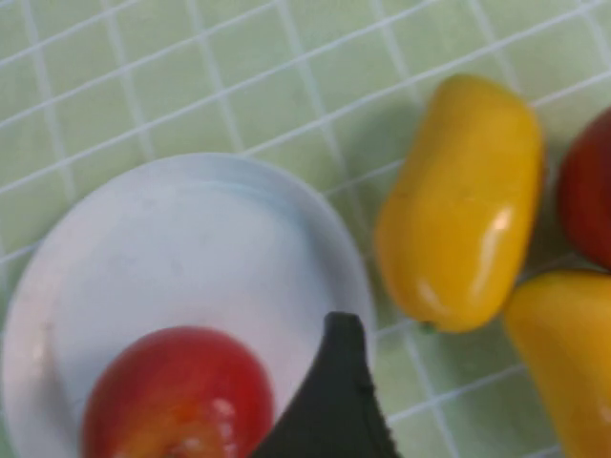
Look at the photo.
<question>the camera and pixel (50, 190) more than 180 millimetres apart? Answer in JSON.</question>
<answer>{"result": true}</answer>
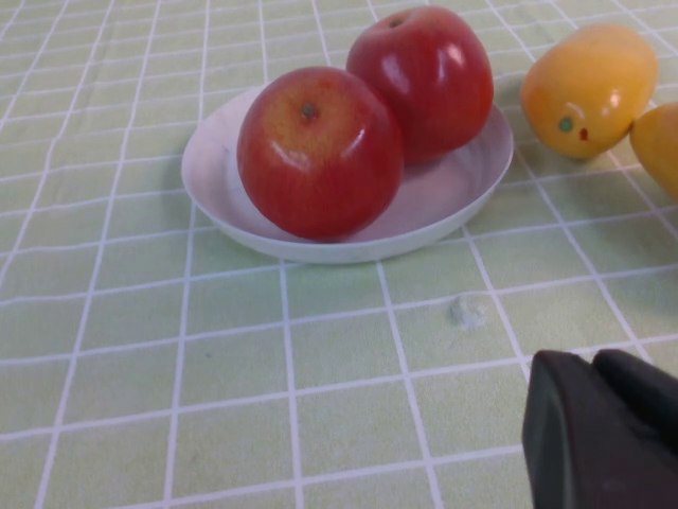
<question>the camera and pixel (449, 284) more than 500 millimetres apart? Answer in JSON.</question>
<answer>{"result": false}</answer>
